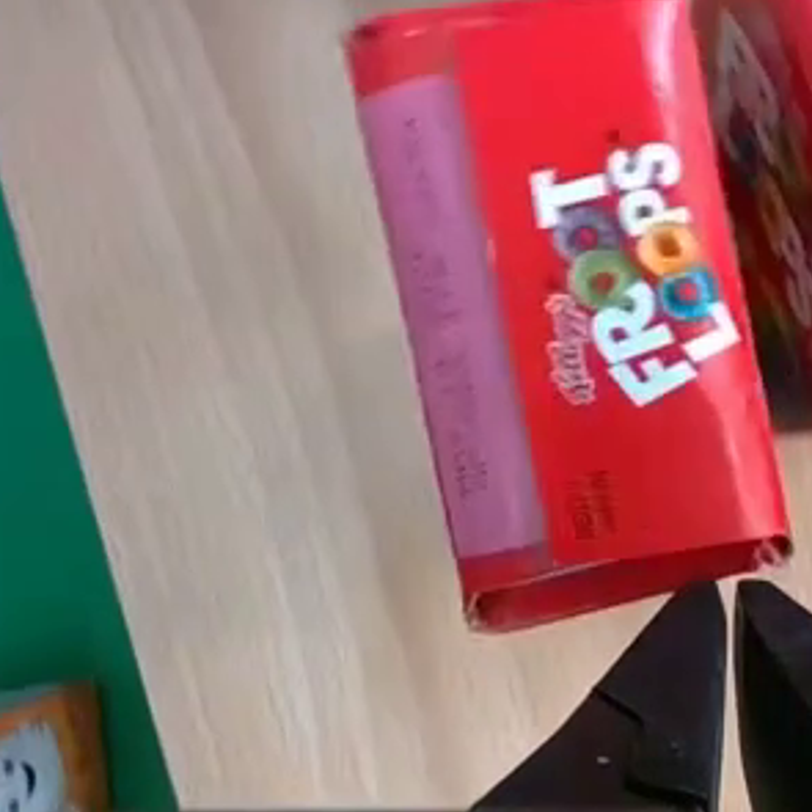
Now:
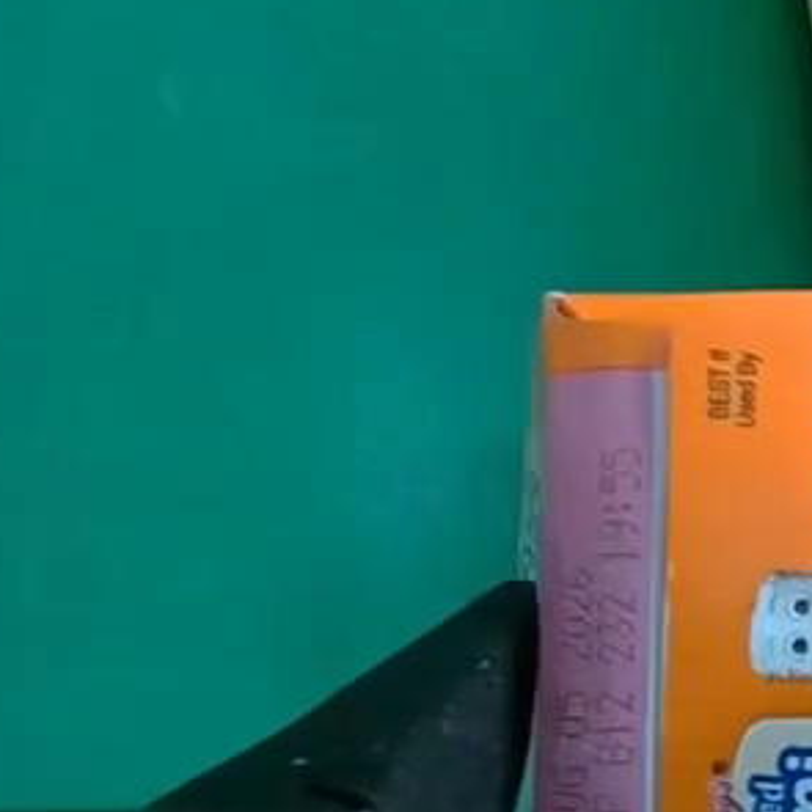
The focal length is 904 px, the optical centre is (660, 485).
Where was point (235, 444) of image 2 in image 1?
out of view
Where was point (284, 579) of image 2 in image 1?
out of view
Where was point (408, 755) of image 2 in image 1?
on the gripper
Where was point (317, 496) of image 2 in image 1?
out of view
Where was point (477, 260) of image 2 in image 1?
out of view
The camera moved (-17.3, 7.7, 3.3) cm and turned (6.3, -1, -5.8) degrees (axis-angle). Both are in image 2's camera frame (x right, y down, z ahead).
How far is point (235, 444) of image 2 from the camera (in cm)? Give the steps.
In image 1: out of view, so can't triangulate
Depth ~ 20.4 cm
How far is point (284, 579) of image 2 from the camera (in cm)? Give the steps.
In image 1: out of view, so can't triangulate
Depth ~ 20.3 cm
